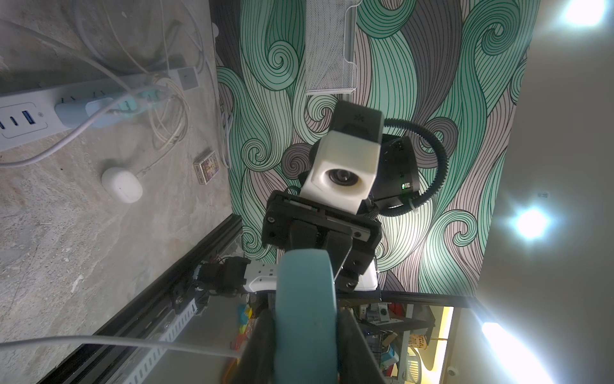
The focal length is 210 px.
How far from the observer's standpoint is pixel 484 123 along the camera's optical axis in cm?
70.1

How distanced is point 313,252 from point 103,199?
397mm

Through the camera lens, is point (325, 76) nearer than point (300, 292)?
No

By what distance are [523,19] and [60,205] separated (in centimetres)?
114.0

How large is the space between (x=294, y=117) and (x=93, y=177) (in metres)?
0.56

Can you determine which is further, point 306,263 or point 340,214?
point 340,214

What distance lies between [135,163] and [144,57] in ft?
0.62

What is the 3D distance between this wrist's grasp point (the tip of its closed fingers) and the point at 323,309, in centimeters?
1.7

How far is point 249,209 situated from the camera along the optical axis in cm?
85.3

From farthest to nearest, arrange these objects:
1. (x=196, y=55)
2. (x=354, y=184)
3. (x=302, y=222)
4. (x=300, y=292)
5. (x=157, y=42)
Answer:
1. (x=196, y=55)
2. (x=157, y=42)
3. (x=302, y=222)
4. (x=354, y=184)
5. (x=300, y=292)

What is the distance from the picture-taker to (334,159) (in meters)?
0.12

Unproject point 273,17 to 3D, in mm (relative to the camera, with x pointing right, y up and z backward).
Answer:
(-94, 530, -682)

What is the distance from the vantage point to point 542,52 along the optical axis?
25.18 inches

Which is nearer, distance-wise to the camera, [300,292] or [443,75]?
[300,292]

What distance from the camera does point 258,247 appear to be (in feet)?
2.94

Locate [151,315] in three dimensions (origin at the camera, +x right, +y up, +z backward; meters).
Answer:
(-0.299, -0.220, -0.424)

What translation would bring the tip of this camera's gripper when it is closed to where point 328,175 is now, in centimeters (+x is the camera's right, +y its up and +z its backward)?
(1.5, 6.2, -3.5)

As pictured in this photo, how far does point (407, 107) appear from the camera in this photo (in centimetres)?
70.7

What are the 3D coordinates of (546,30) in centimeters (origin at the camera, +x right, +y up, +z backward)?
(70.3, 44.7, -62.1)

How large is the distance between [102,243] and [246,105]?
1.870 ft

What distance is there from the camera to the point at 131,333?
0.38 meters

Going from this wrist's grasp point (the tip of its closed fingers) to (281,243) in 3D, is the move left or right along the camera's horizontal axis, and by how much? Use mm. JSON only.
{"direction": "left", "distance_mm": 20}

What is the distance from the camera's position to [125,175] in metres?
0.34

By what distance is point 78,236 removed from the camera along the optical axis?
302 mm

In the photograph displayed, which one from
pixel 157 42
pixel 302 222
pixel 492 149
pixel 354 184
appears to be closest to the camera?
pixel 354 184

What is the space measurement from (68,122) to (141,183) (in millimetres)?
162

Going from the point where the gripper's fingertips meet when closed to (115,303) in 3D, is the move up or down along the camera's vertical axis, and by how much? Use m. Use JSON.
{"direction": "down", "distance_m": 0.115}
